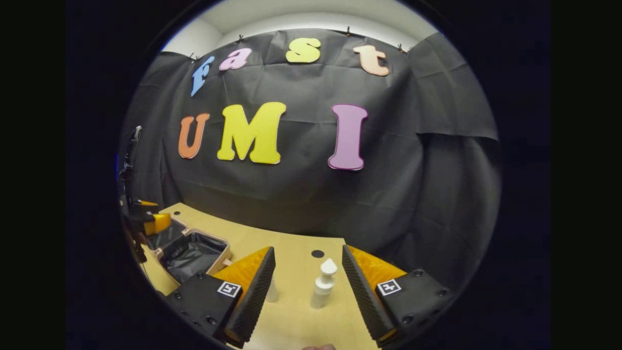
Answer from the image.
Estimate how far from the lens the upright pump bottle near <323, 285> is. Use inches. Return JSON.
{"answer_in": 11.6}
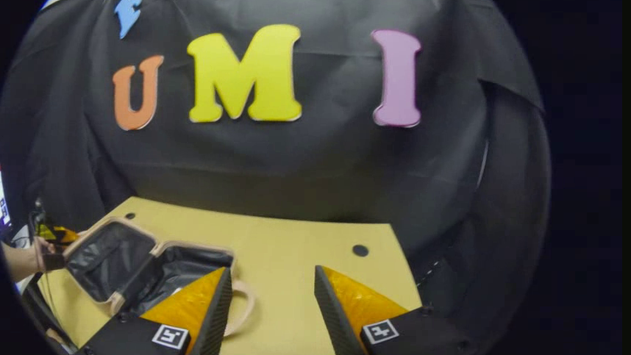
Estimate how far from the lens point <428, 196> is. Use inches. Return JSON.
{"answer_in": 32.6}
